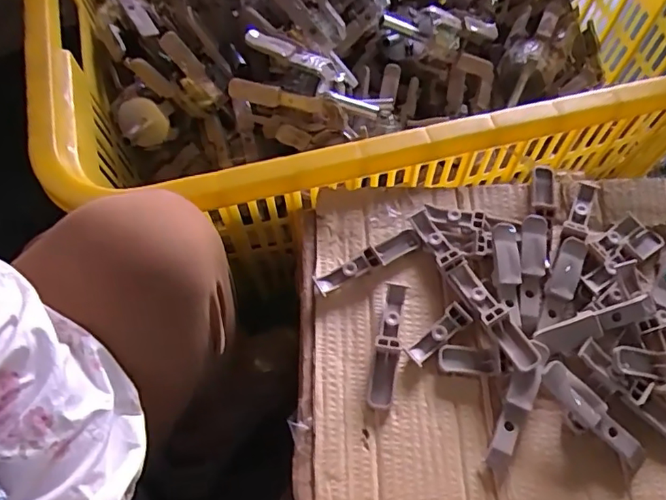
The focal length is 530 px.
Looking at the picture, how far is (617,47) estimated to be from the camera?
2.793ft

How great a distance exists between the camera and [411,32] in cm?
72.3

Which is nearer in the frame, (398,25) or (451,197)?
(451,197)

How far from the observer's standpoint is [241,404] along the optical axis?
65.8 centimetres

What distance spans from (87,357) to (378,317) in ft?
0.687

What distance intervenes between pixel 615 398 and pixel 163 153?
59.3 cm

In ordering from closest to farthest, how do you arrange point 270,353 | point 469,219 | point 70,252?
point 70,252, point 469,219, point 270,353

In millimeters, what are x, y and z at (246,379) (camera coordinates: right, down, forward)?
(-112, 169, 703)

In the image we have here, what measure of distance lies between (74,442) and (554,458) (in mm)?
326

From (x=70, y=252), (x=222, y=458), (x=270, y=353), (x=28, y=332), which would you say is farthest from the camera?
(x=270, y=353)

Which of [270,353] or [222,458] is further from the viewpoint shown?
[270,353]

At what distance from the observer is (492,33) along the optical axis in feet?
2.445

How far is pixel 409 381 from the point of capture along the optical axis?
0.407 metres

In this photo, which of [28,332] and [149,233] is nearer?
[28,332]

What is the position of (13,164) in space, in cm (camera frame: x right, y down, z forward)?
(-68.6, -18.3, 120.3)

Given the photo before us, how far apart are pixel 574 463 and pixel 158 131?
590 mm

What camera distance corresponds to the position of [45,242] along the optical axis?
397 mm

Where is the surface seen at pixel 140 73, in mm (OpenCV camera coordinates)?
(-226, -208, 654)

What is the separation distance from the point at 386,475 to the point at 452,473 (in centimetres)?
4.8

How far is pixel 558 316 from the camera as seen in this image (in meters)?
0.433

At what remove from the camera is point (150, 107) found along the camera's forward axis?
2.207ft

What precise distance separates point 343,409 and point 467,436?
95 millimetres

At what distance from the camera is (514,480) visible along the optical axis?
379mm
